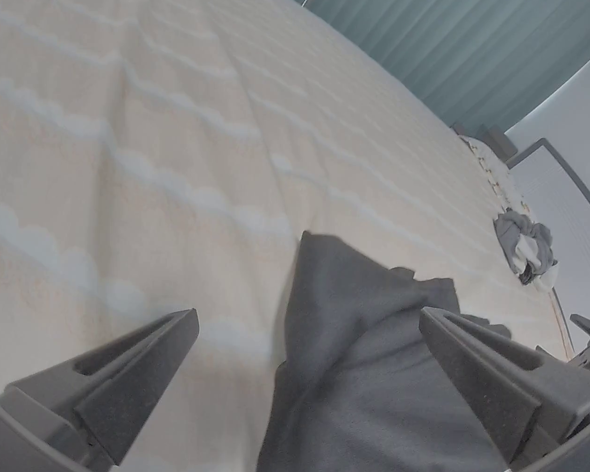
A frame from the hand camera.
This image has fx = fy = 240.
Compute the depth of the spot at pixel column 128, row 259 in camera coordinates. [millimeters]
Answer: 108 mm
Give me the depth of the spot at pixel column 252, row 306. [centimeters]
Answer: 13.7 cm
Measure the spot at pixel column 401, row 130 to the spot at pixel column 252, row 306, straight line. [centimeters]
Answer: 52.3 cm
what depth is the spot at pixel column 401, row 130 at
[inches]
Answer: 19.2 in
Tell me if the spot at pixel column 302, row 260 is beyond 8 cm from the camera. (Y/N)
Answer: Y
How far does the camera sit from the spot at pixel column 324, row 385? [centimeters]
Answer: 12.6 cm
